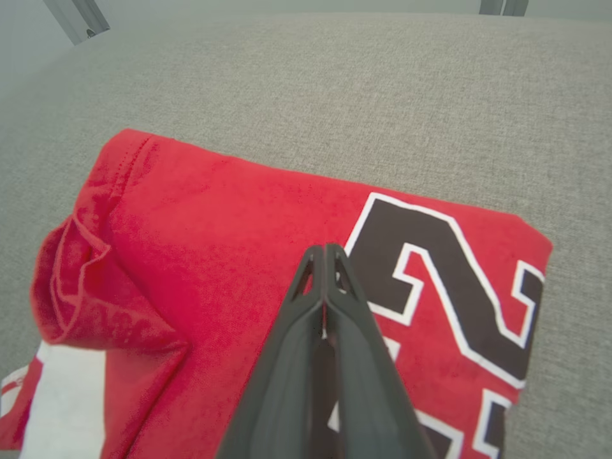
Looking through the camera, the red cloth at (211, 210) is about fifteen centimetres away.
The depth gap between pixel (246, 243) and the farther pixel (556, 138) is four centimetres.
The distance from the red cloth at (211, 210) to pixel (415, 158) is twelve centimetres.
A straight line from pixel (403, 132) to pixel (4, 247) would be twenty-nine centimetres long.
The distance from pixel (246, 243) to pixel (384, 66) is twenty centimetres.
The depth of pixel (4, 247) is twenty-two centimetres.
